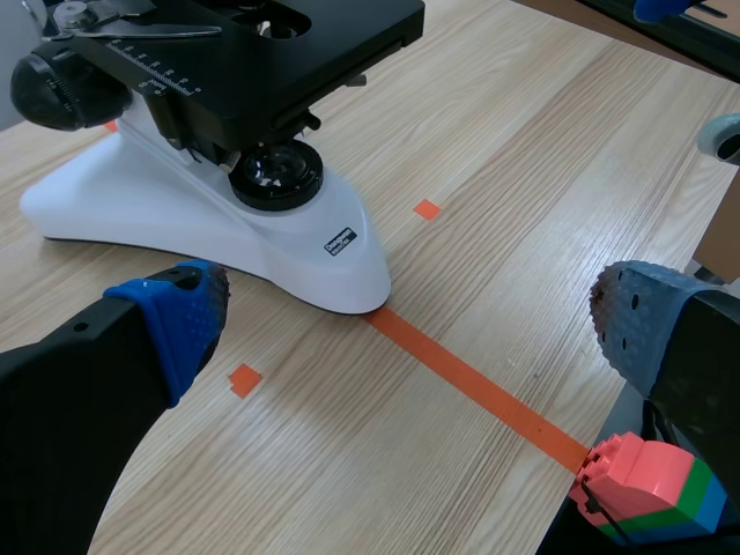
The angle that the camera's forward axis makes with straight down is 36°.
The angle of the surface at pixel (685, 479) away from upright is 81°.
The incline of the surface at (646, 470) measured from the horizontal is 26°.
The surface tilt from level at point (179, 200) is 23°.
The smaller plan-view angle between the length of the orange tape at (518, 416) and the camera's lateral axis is 40°.
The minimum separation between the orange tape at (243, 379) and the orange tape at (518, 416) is 8.7 cm.
